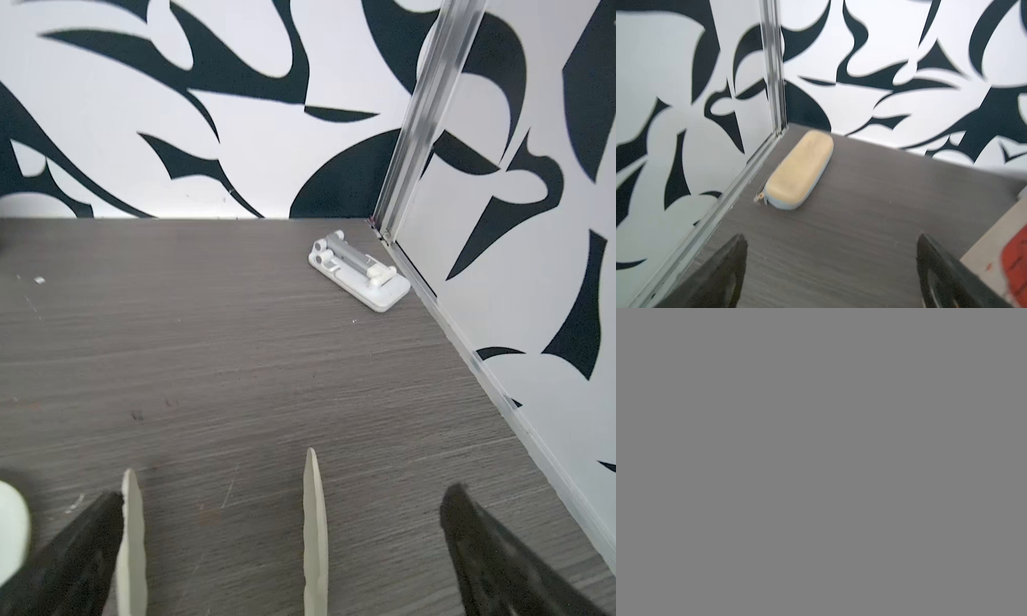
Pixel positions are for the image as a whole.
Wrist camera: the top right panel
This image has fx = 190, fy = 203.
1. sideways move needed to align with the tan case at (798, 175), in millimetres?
left by 51 millimetres
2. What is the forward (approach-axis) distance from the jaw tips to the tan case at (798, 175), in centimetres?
21.9 centimetres
